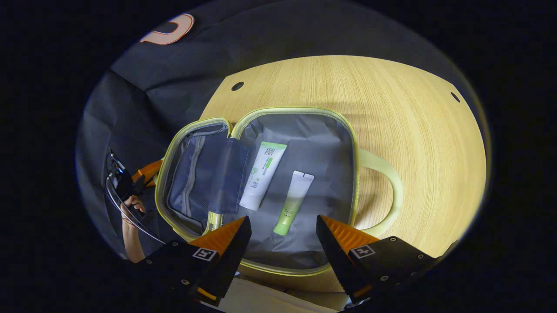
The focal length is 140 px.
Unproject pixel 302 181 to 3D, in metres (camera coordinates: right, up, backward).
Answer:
(0.040, -0.040, -0.236)

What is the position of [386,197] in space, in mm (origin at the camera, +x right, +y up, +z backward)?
(178, -70, -176)

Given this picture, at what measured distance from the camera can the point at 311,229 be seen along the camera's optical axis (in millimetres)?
205

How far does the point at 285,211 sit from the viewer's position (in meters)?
0.226

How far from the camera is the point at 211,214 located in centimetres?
20.5

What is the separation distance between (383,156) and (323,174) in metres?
0.117

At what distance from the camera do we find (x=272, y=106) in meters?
0.332

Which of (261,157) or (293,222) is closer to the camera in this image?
(293,222)

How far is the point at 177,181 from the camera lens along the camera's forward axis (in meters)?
0.304

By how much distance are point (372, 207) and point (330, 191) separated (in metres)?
0.083

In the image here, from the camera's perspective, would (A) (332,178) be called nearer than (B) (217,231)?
No

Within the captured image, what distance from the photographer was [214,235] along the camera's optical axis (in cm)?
9.6

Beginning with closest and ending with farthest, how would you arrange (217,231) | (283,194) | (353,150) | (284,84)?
(217,231) → (353,150) → (283,194) → (284,84)

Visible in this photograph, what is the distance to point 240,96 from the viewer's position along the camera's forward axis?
40.7 centimetres

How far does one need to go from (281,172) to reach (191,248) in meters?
0.208

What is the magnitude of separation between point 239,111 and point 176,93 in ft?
1.677

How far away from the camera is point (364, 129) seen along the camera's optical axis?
22.4 centimetres

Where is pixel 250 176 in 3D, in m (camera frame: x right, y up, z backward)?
(-0.053, -0.034, -0.256)

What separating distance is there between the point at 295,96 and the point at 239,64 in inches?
14.12

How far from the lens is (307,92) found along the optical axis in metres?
0.303

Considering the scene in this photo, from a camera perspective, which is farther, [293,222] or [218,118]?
[218,118]

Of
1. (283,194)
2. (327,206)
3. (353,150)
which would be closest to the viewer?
(353,150)

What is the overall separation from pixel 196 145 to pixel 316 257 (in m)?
0.396
